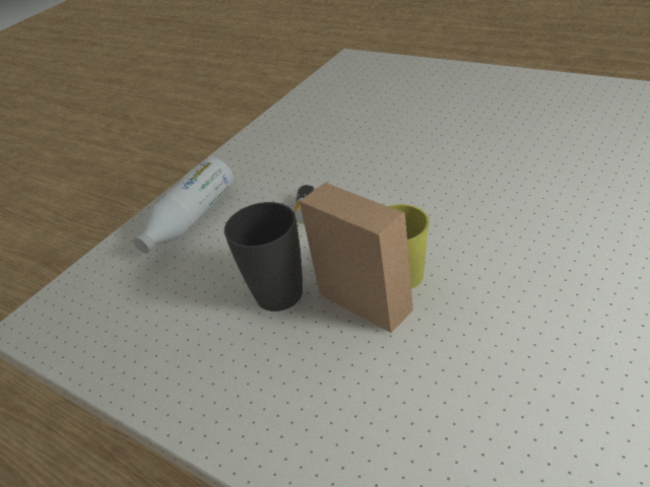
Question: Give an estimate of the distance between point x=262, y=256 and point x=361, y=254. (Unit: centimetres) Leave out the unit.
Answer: 12

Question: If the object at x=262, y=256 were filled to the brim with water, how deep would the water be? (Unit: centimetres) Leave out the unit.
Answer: 12

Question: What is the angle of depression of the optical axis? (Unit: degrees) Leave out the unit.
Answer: 39

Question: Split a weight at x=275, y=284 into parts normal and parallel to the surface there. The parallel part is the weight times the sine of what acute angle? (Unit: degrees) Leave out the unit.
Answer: 83

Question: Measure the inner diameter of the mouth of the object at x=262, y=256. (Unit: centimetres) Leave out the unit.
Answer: 9

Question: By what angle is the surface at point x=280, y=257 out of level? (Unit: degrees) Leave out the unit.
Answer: 86

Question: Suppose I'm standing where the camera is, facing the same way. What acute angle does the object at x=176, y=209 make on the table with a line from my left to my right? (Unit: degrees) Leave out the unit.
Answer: 62

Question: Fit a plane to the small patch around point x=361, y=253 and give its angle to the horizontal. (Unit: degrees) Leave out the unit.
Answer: 90

